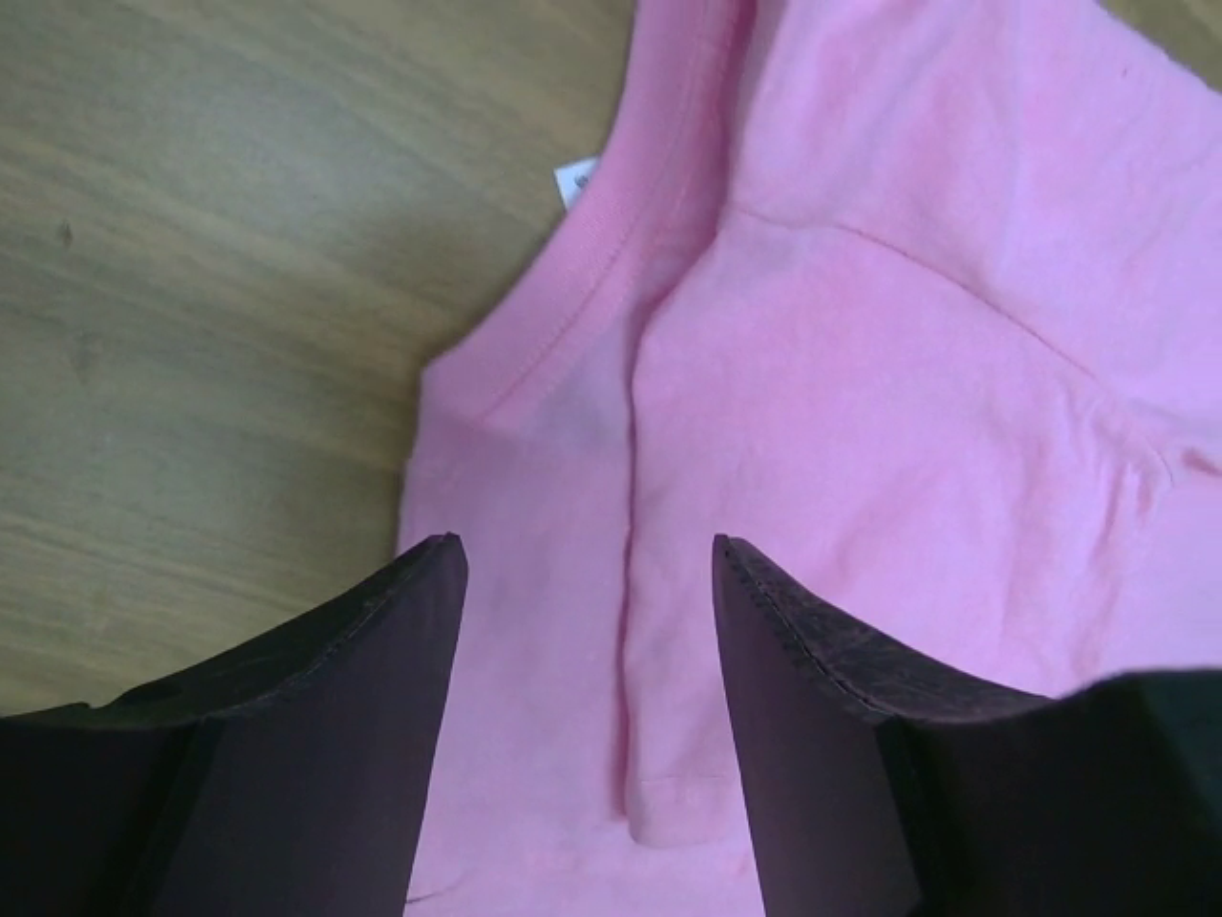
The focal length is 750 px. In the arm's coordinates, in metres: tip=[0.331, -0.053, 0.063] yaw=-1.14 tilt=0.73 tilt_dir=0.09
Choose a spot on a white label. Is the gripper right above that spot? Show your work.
White label: at (569, 176)
Spot straight below the gripper: (538, 492)
Error right in the image ≈ 0.010 m
Error up in the image ≈ 0.079 m
Image right, in the arm's axes = (cos(yaw), sin(yaw)) = (cos(-1.14), sin(-1.14)) = (0.418, -0.909)
Image up, in the arm's axes = (-sin(yaw), cos(yaw)) = (0.909, 0.418)
Move = error right × image right + error up × image up = 0.010 × (0.418, -0.909) + 0.079 × (0.909, 0.418) = (0.076, 0.024) m
New position = tip + move = (0.331, -0.053) + (0.076, 0.024) = (0.407, -0.029) m
Distance to move = √(0.076² + 0.024²) = 0.080 m
Lined up (within 0.02 m)? 0.080 ≥ 0.02, so no
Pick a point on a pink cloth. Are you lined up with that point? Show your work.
Pink cloth: at (871, 306)
Spot straight below the gripper: (538, 492)
Error right in the image ≈ 0.095 m
Error up in the image ≈ 0.048 m
Image right, in the arm's axes = (cos(yaw), sin(yaw)) = (cos(-1.14), sin(-1.14)) = (0.418, -0.909)
Image up, in the arm's axes = (-sin(yaw), cos(yaw)) = (0.909, 0.418)
Move = error right × image right + error up × image up = 0.095 × (0.418, -0.909) + 0.048 × (0.909, 0.418) = (0.083, -0.066) m
New position = tip + move = (0.331, -0.053) + (0.083, -0.066) = (0.414, -0.119) m
Distance to move = √(0.083² + (-0.066)²) = 0.106 m
Lined up (within 0.02 m)? 0.106 ≥ 0.02, so no
